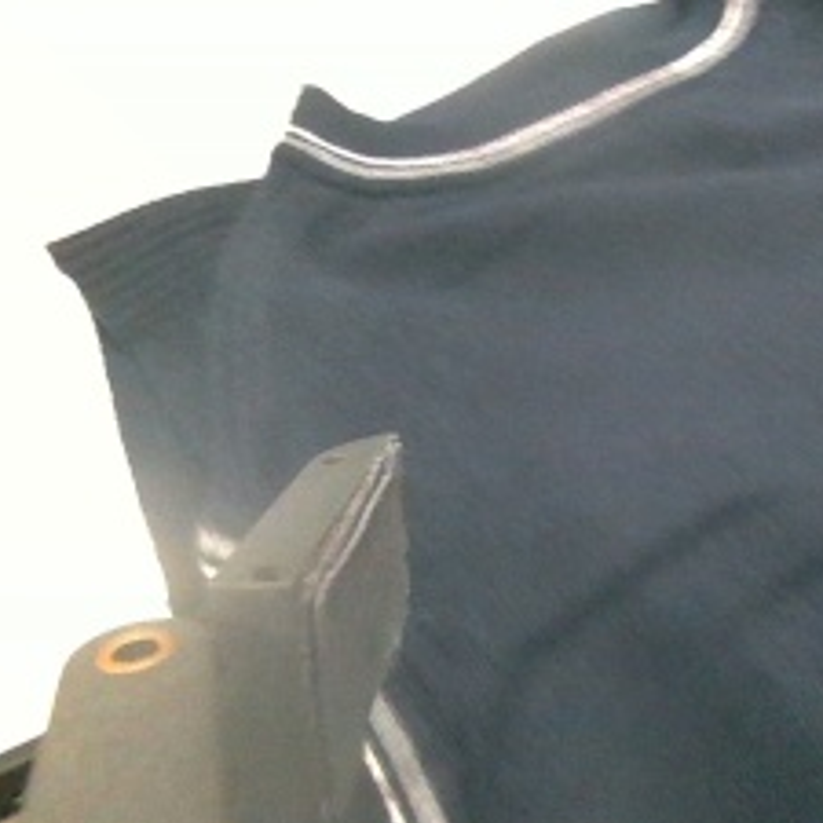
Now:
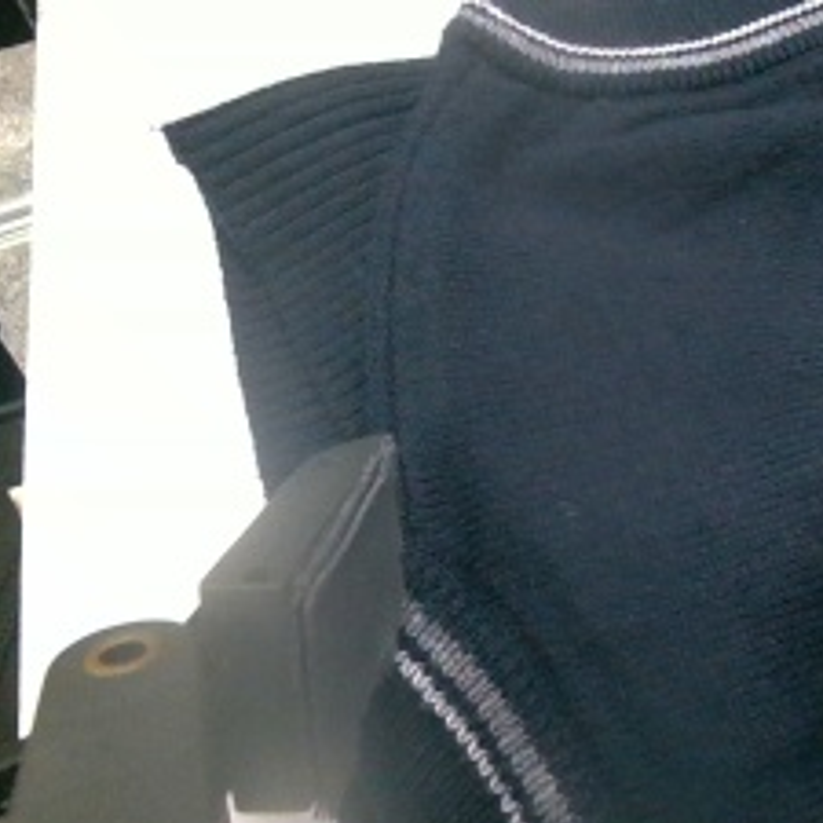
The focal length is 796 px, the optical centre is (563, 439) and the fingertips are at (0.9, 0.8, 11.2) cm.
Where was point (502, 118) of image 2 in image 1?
[321, 217]
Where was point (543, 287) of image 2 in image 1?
[363, 344]
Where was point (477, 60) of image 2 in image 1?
[299, 175]
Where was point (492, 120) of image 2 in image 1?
[313, 219]
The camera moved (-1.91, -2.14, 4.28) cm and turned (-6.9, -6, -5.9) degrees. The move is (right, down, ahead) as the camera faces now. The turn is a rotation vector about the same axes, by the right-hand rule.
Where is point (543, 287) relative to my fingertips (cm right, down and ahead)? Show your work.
In image 1: (363, 344)
Lens distortion: small
Corrected for the turn = (363, 344) rotated by (6.9, 6, 5.9) degrees = (462, 232)
Disparity in x = 462 - 543 = -81 px
Pixels from centre = 462 - 563 = -101 px
Depth = (focal length · move right - pixels from centre · move ahead) / disparity = (796 · (-1.91) - (-101) · 4.28) / (-81) = (-1520.36 - (-432.28)) / (-81) = -1088.08 / (-81) = 13.4 cm
Right of the camera = (x - centre x) · depth / focal length = (543 - 563) · 13.4 / 796 = -0.3 cm
Down from the camera = (y - centre y) · depth / focal length = (287 - 439) · 13.4 / 796 = -2.6 cm
From the fingertips = (right, down, depth) - fingertips = (-0.3, -2.6, 13.4) - (0.9, 0.8, 11.2) = (-1.2, -3.4, 2.2) cm
Between the fingers? no
